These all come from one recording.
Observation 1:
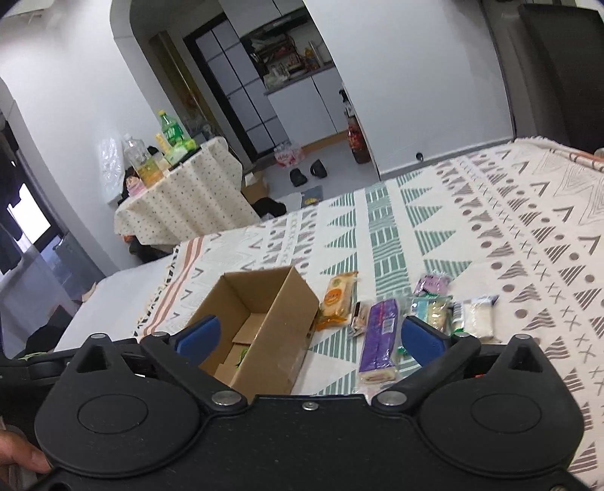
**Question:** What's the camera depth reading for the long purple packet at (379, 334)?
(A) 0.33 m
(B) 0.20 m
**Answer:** (A) 0.33 m

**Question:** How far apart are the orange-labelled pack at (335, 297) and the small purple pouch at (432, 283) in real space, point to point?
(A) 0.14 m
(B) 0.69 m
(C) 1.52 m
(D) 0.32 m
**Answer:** (A) 0.14 m

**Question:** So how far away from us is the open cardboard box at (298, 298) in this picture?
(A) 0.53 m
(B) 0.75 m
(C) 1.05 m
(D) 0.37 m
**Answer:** (D) 0.37 m

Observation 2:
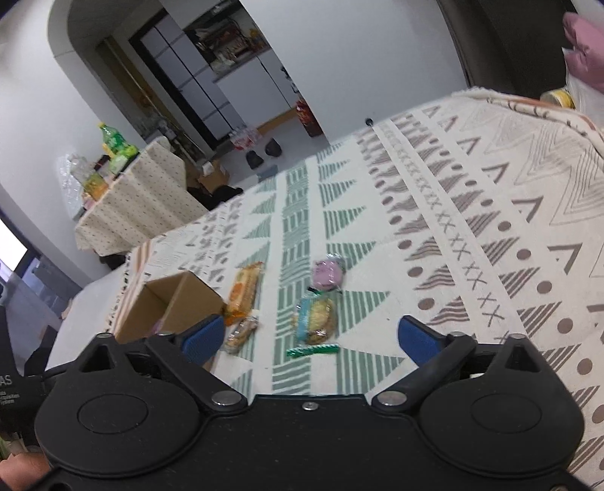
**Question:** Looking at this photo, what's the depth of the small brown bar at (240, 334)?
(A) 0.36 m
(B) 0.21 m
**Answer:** (A) 0.36 m

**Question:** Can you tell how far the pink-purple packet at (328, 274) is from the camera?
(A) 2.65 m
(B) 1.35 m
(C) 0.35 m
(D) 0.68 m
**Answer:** (C) 0.35 m

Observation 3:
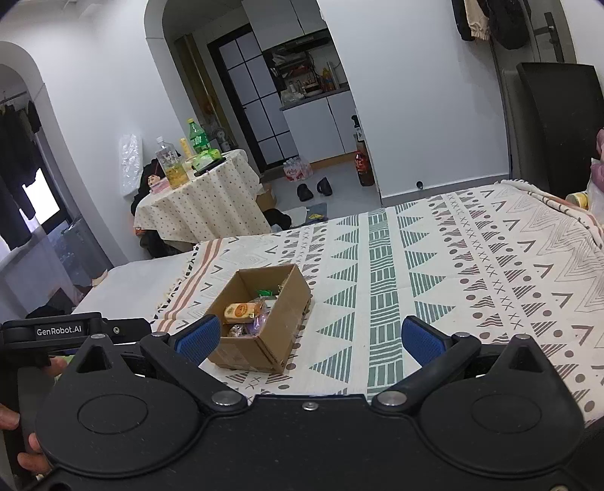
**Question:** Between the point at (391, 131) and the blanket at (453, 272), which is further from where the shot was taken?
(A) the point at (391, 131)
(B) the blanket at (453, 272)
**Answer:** (A) the point at (391, 131)

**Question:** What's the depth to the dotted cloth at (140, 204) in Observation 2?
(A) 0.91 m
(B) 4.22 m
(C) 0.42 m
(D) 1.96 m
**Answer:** (A) 0.91 m

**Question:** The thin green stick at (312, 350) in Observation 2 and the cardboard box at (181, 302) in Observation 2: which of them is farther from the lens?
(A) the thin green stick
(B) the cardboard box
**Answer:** (B) the cardboard box

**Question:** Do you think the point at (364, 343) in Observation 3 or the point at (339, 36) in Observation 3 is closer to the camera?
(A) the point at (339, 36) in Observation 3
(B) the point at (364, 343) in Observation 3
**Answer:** (B) the point at (364, 343) in Observation 3

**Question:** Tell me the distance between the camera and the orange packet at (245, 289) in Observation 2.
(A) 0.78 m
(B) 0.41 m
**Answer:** (B) 0.41 m

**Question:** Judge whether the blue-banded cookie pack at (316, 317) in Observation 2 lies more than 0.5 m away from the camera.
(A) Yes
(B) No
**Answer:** (B) No

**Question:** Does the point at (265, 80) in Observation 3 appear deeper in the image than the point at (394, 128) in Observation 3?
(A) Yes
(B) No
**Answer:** (A) Yes

